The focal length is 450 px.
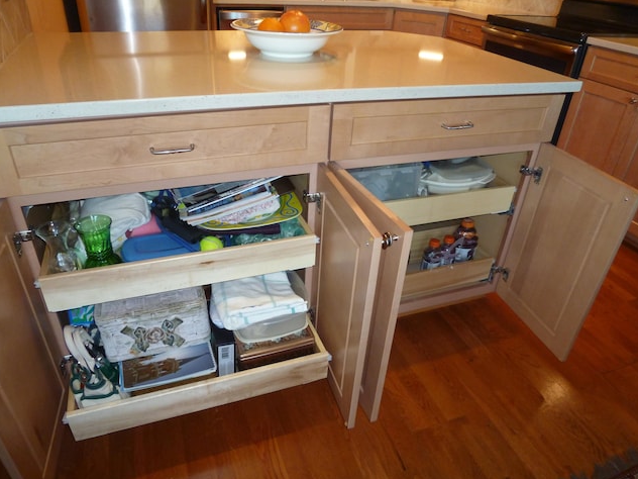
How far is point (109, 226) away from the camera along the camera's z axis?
44.0 inches

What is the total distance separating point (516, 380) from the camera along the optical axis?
146 cm

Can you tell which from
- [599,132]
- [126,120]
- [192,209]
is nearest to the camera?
[126,120]

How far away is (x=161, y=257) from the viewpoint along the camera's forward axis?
3.66 ft

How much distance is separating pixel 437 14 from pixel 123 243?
3.05m

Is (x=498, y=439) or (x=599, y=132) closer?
(x=498, y=439)

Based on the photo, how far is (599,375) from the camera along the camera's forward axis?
1495mm

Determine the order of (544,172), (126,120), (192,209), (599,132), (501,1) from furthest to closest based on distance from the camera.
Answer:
(501,1) > (599,132) > (544,172) > (192,209) > (126,120)

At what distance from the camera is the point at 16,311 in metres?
0.93

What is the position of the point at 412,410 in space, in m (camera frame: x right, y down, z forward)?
(0.28, 0.51, 1.35)

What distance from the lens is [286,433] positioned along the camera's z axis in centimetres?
127

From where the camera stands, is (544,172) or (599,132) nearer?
(544,172)

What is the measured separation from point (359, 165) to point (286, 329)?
1.68ft

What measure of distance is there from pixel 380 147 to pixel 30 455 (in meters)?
1.08

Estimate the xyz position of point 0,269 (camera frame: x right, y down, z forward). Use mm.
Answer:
(-616, 58, 876)

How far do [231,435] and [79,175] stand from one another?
0.79 meters

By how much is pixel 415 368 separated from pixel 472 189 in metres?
0.63

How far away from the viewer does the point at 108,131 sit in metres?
0.94

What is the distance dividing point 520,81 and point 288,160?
70 cm

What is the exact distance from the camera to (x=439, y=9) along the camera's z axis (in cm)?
330

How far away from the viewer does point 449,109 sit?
1.24 metres

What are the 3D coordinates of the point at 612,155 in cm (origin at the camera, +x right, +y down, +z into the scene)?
(146, -42, 226)

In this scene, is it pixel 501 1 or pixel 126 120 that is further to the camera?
pixel 501 1
